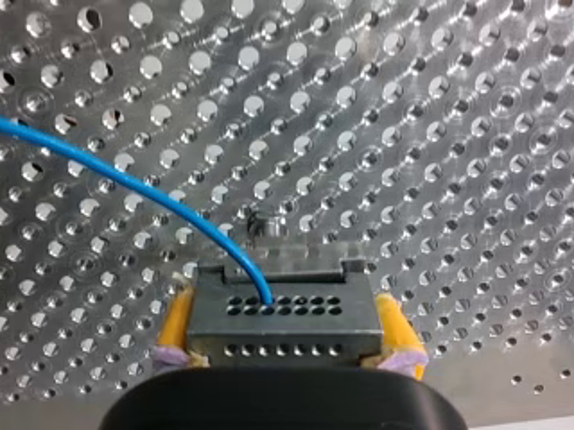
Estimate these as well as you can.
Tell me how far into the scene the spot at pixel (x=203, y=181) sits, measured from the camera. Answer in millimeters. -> approximately 248 millimeters
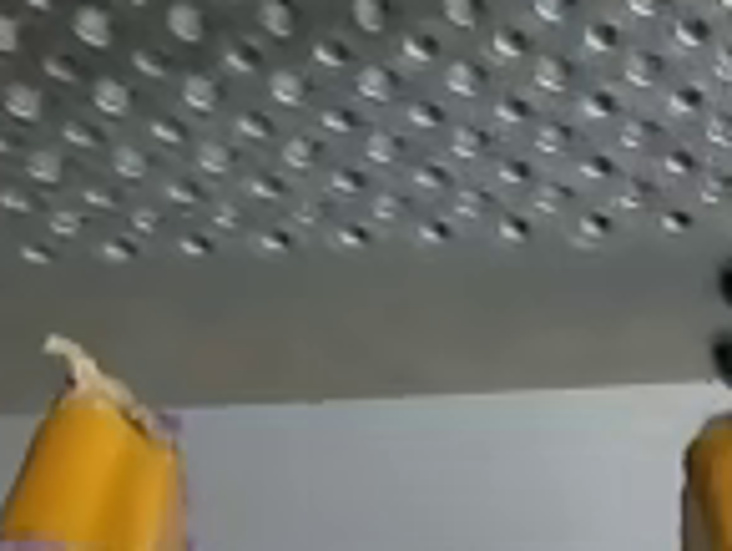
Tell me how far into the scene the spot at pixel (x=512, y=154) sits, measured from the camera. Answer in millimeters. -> approximately 361 millimeters
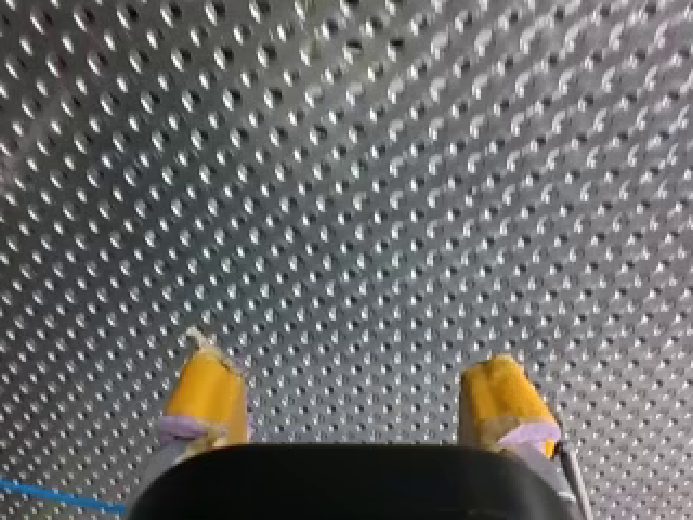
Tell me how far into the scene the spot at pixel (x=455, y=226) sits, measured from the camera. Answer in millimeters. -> approximately 364 millimeters
